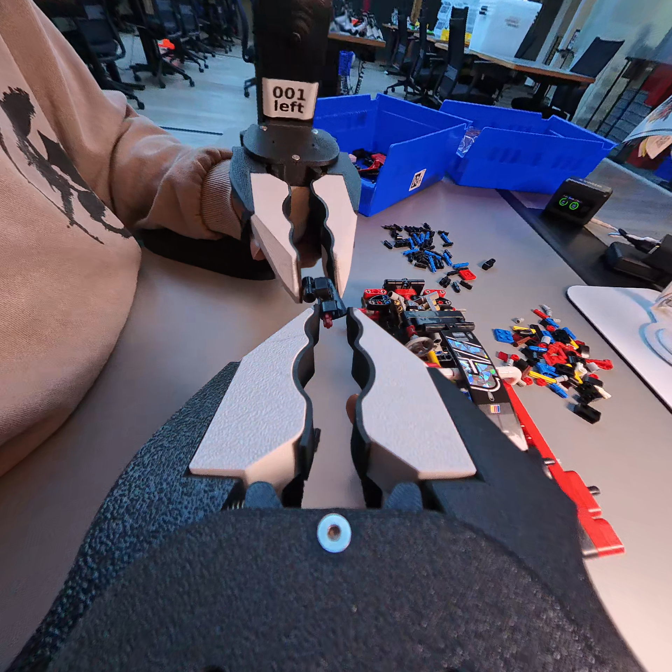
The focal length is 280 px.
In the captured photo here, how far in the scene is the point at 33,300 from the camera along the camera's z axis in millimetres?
181

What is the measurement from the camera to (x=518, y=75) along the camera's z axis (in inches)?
108.07

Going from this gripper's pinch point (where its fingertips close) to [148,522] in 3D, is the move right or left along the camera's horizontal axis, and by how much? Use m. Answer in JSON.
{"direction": "left", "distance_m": 0.036}

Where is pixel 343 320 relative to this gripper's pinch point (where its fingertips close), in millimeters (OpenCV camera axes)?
(7, -2, 139)

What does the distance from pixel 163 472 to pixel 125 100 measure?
0.427 metres

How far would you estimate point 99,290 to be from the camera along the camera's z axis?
0.235 m

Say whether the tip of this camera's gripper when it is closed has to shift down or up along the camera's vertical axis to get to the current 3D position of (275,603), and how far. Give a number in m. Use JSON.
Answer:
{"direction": "down", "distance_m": 0.054}

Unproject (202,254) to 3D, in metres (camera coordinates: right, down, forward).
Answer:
(-0.148, -0.091, 0.313)

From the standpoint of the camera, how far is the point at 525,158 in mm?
539

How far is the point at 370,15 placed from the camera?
6.905ft

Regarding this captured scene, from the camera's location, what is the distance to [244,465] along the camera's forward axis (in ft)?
0.210

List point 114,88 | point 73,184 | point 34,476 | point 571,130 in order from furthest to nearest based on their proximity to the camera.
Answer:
point 114,88 > point 571,130 > point 73,184 > point 34,476

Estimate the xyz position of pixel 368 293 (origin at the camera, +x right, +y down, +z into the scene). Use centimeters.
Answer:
(3.2, -4.2, 28.0)

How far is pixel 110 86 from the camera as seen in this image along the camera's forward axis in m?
2.869

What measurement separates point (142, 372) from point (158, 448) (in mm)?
194

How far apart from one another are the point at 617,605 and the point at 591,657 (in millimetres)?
214

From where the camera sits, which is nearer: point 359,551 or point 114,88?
point 359,551

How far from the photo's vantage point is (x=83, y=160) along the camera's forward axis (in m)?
0.278

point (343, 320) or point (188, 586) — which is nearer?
point (188, 586)

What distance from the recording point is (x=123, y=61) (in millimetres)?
3524

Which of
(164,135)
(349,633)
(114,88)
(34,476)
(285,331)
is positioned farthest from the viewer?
(114,88)

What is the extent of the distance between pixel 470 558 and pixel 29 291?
0.865 ft

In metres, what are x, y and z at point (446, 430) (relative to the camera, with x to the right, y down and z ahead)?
(0.029, 0.024, 0.073)

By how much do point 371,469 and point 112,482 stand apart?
0.617 feet

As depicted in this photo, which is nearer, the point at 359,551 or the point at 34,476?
the point at 359,551

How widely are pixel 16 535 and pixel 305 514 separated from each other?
21.2 cm

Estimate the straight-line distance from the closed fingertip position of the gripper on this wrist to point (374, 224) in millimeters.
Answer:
325
